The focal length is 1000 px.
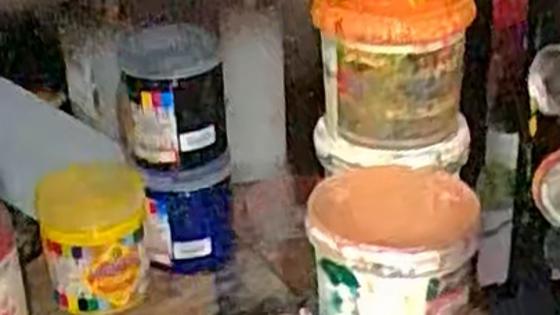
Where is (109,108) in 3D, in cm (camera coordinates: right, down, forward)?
(-17.6, -5.1, 103.5)

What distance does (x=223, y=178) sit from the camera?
0.896 meters

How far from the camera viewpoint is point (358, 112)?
840 millimetres

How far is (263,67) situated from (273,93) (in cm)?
5.2

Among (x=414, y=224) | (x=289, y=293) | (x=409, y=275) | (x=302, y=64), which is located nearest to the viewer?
(x=409, y=275)

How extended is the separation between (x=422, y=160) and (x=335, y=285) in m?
0.144

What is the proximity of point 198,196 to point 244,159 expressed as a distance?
261 millimetres

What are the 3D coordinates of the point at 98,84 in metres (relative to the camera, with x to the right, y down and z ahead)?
(-0.183, -0.073, 1.007)

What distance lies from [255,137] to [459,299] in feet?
1.389

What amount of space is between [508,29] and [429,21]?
116 millimetres

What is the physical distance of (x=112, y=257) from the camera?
2.798 ft

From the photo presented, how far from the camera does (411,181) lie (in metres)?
0.819

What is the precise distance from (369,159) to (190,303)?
218mm

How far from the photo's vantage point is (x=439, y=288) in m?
0.733

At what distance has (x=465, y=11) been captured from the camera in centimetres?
80.0

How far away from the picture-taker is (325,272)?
0.750 m

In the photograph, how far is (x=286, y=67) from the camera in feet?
3.306

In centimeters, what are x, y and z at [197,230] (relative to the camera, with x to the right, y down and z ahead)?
(-7.5, 6.6, 91.1)

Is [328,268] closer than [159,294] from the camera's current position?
Yes

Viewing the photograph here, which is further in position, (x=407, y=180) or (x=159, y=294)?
(x=159, y=294)

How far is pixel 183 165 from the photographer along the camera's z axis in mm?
893

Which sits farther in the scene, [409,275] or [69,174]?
[69,174]

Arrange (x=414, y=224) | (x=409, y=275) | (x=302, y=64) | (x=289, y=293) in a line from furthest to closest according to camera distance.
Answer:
(x=302, y=64)
(x=289, y=293)
(x=414, y=224)
(x=409, y=275)
